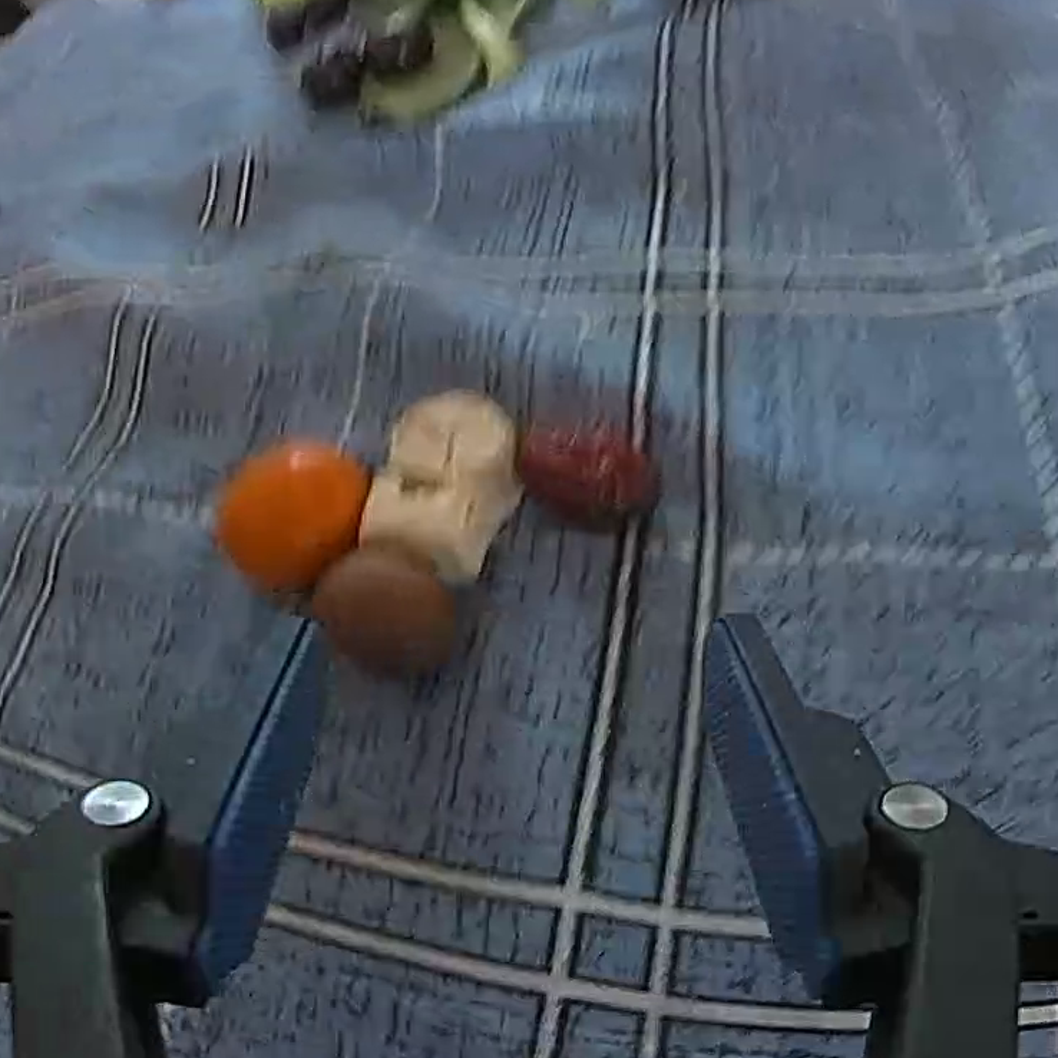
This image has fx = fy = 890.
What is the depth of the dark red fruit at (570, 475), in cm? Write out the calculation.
True span ≈ 2.8 cm
Edge pixels: (518, 475), (657, 475)
Span in the image = 657 - 518 = 139 px
Distance = focal length * true span / span in the image = 890 * 2.8 / 139 = 17.9 cm
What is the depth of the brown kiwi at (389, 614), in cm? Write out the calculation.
True span ≈ 2.7 cm
Edge pixels: (336, 561), (441, 666)
Span in the image = sqrt((441 - 336)^2 + (666 - 561)^2) = 148 px
Distance = focal length * true span / span in the image = 890 * 2.7 / 148 = 16.2 cm
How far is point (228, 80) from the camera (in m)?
0.360
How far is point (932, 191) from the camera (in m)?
0.214
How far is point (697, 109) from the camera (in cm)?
25.6
